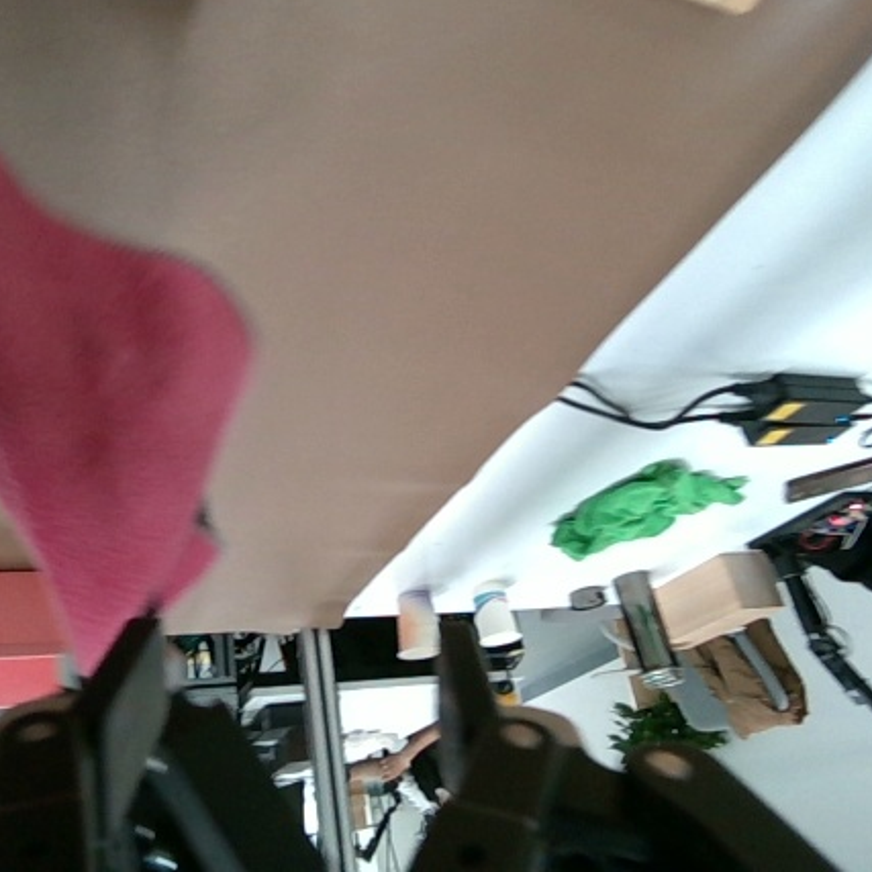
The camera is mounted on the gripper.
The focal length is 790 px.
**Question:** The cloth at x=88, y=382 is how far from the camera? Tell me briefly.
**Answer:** I'd estimate 253 mm.

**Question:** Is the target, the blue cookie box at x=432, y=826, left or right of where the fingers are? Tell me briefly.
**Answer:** I can't answer that: there isn't a blue cookie box in the photo.

